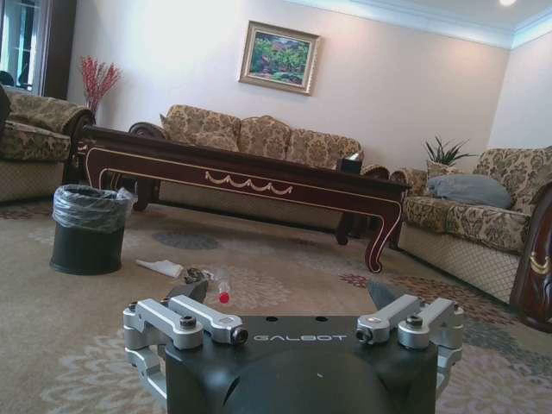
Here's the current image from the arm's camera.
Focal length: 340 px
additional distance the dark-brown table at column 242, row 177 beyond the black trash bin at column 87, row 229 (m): 0.7
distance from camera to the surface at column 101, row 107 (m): 3.6
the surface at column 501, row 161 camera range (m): 2.5
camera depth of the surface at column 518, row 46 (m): 3.7
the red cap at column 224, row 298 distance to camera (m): 1.0
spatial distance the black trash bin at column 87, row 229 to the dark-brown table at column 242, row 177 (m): 0.8
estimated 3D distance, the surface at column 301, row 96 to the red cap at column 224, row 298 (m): 3.1
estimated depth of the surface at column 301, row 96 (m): 3.7
